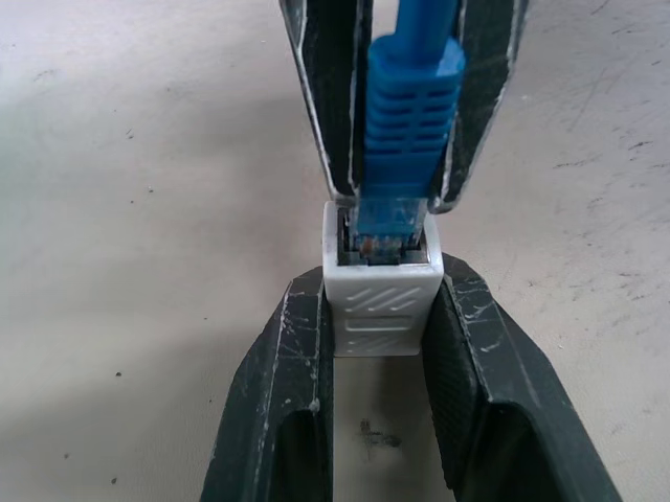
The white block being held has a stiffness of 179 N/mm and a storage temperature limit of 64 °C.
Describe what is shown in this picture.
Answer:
Two dark, scratched grippers meet over a pale, speckled surface, one holding a blue cable plug at the opening of a small white block held by the other.
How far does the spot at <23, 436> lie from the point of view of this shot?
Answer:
Approx. 0.089 m.
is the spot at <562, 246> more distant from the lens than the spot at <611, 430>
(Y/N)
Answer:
Y.
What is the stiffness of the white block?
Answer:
179 N/mm.
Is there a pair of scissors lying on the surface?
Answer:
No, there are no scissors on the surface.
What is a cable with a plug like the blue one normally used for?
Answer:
Connecting devices to a network.
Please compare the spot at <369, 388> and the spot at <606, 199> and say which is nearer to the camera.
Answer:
The spot at <369, 388>.
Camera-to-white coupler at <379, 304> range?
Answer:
Approx. 0.077 m.
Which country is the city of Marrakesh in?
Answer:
Marrakesh is in Morocco.
